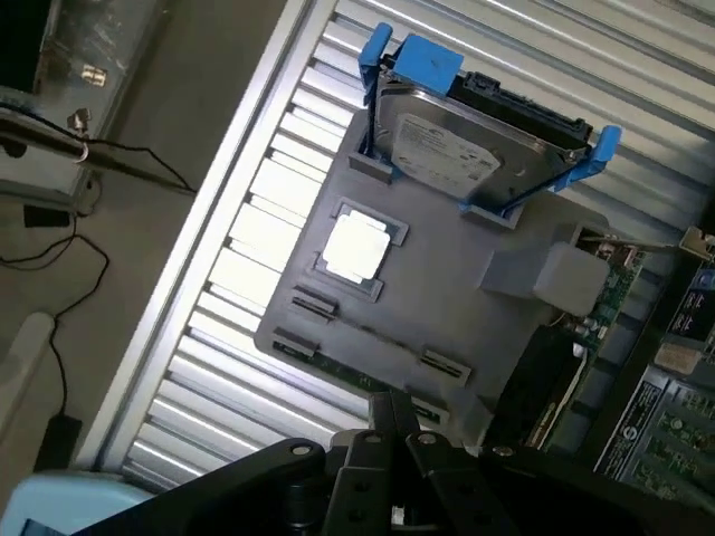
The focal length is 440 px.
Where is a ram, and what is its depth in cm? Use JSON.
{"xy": [334, 366], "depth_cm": 33.3}
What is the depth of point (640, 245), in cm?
25.3
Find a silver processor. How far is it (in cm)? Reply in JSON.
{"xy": [358, 246], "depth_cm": 32.9}
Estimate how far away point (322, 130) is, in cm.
35.2
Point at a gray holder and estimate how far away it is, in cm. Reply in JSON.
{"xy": [448, 307], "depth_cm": 34.0}
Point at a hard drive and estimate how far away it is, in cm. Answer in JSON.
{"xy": [459, 151], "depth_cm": 23.7}
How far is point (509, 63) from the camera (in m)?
0.35
